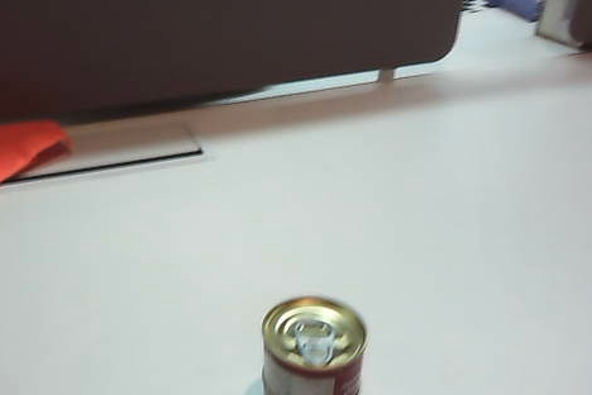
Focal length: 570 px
**How wide is the gold lid at x=311, y=333, for grasping purposes? Use centimeters.**
5.3cm

**What's the distance to the gold lid at x=311, y=333 from the camera position? Use centimeters.**
30.4cm

